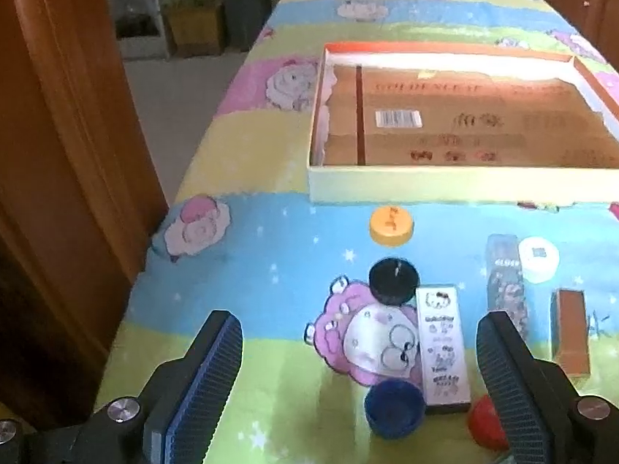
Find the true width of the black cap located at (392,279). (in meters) Roughly 0.031 m.
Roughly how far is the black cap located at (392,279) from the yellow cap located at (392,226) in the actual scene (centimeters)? I'd say 4.5 cm.
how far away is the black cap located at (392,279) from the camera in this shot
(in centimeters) 27.0 cm, roughly.
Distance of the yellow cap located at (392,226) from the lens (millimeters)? Maybe 303 mm.
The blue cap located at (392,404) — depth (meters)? Roughly 0.209 m.
